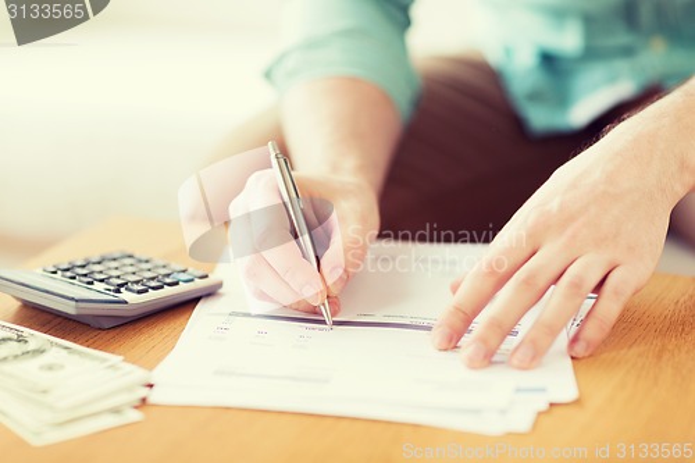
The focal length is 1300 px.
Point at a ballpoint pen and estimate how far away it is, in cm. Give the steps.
Location: (296, 214)
Edges: (273, 142), (331, 328)
Apparent size = √((331 - 273)² + (328 - 142)²) = 195 px
Physical size ≈ 13.1 cm
Distance = focal length · physical size / apparent size = 1300 · 13.1 / 195 = 87.3 cm
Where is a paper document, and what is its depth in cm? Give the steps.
Location: (362, 355)
Edges: (178, 346), (570, 363)
Apparent size = √((570 - 178)² + (363 - 346)²) = 392 px
Physical size ≈ 24.5 cm
Distance = focal length · physical size / apparent size = 1300 · 24.5 / 392 = 81.2 cm
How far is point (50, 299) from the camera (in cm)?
87.2
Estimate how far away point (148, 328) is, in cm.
87.3
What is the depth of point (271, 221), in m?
0.89
